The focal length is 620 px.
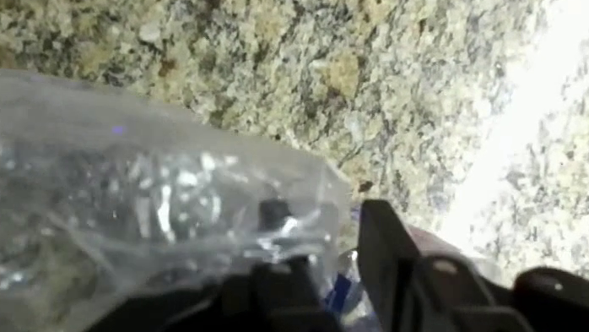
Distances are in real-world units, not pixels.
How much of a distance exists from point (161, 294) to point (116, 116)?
0.572 feet

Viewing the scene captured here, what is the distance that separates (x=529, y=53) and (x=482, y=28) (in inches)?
1.36

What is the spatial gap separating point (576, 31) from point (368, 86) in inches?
5.23

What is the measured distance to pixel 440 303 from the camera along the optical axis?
0.380ft

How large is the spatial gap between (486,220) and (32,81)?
0.261 m

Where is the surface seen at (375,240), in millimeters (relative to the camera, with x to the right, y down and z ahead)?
(19, 18, 154)

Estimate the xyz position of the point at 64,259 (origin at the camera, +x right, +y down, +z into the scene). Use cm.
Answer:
(-10.7, 4.4, 27.7)

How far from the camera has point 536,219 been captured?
0.387 meters

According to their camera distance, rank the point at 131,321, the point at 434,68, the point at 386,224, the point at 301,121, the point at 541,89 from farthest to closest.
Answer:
the point at 541,89, the point at 434,68, the point at 301,121, the point at 386,224, the point at 131,321

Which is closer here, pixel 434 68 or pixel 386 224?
pixel 386 224

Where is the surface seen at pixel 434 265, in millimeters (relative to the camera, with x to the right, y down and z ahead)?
(29, 21, 132)

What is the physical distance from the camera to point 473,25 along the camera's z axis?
35.3cm

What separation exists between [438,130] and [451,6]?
0.218 feet

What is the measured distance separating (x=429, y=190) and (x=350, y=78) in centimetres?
8.0

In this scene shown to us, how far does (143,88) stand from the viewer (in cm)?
29.2

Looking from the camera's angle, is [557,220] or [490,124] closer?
[490,124]

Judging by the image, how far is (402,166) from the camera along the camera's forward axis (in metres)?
0.350

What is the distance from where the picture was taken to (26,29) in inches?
10.61

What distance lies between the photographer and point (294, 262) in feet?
0.427

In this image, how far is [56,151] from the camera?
0.843ft

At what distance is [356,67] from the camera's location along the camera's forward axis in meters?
0.331

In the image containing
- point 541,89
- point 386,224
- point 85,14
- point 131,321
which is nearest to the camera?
point 131,321

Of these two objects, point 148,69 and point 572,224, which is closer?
point 148,69
